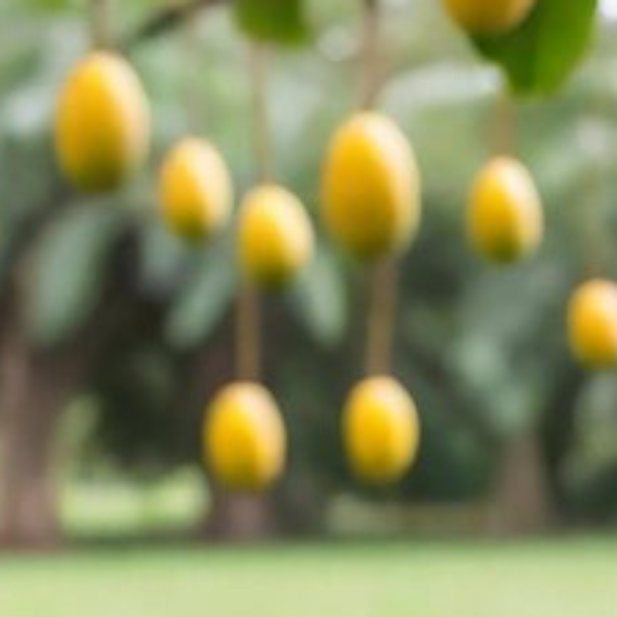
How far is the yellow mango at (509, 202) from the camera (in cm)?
507.4
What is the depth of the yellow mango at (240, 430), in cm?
577.0
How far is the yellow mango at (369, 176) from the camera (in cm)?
455.9
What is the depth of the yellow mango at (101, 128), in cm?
430.5
